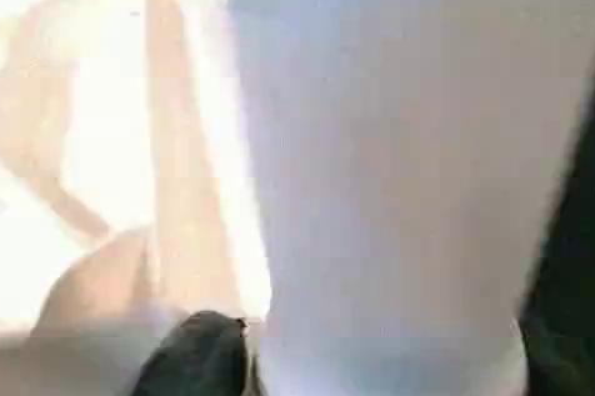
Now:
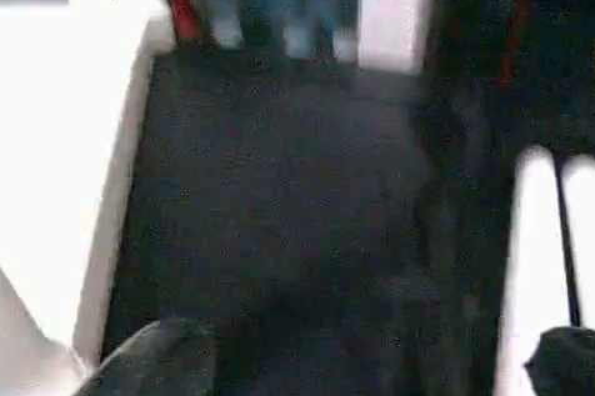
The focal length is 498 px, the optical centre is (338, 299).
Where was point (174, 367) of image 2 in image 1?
on the gripper
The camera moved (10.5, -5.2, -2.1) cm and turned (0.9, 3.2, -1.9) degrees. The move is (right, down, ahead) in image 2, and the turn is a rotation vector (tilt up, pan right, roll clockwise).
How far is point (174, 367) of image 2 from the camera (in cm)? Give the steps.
Same point in image 1: it moves with the camera, so can't triangulate
Depth by eye ≈ 7.7 cm
